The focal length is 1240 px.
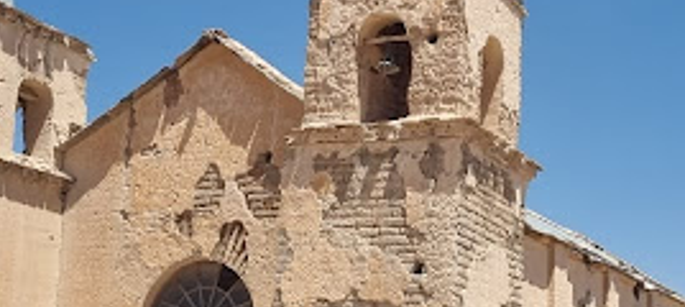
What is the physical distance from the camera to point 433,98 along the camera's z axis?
50.0 feet

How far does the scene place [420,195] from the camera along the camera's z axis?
14818mm

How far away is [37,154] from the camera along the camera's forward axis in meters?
19.3

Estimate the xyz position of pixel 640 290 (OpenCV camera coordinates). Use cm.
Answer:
(607, 278, 2490)

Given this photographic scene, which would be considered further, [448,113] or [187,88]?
[187,88]

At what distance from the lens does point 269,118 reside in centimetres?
1736

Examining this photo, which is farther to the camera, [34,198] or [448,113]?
[34,198]

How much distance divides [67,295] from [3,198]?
1.68 meters

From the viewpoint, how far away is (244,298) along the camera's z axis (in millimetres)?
17212

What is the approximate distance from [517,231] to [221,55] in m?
4.99

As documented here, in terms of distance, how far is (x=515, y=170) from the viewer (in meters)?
16.3

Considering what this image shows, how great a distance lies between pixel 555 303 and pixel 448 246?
580 cm

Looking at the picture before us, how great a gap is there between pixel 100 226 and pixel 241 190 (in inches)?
93.4

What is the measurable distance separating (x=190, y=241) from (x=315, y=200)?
2707 mm

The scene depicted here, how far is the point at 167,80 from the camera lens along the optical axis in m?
18.4

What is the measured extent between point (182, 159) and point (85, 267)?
83.7 inches

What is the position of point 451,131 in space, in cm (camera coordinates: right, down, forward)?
(129, -26, 1473)

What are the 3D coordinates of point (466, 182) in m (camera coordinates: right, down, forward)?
(1.48, 0.35, 14.79)

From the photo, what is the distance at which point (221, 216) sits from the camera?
1735 cm

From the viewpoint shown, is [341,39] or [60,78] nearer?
[341,39]

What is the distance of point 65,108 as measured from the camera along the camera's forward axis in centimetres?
1943
